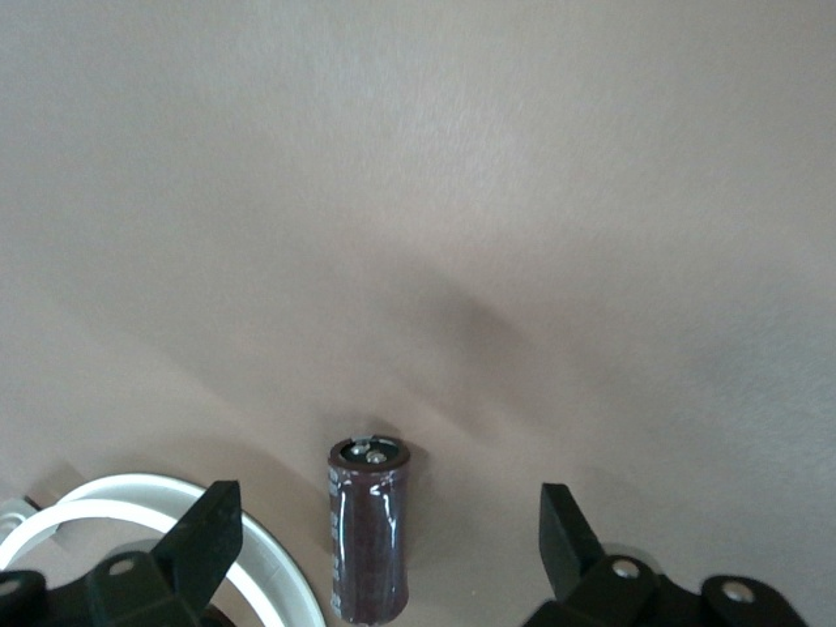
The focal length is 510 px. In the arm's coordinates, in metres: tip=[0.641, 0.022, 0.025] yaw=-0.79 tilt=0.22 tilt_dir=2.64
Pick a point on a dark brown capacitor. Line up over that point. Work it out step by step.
Dark brown capacitor: at (367, 464)
Where the gripper would land: (398, 494)
Error right in the picture ≈ -0.011 m
Error up in the picture ≈ 0.010 m
Picture right, in the arm's axes = (cos(yaw), sin(yaw)) = (cos(-0.79), sin(-0.79)) = (0.704, -0.710)
Picture up, in the arm's axes = (-sin(yaw), cos(yaw)) = (0.710, 0.704)
Move = error right * picture right + error up * picture up = -0.011 * (0.704, -0.710) + 0.010 * (0.710, 0.704) = (-0.001, 0.015) m
Target = tip + move = (0.641, 0.022) + (-0.001, 0.015) = (0.640, 0.037) m
Distance to move = sqrt((-0.001)^2 + 0.015^2) = 0.015 m
Already lined up (within 0.02 m)? 0.015 < 0.02, so yes
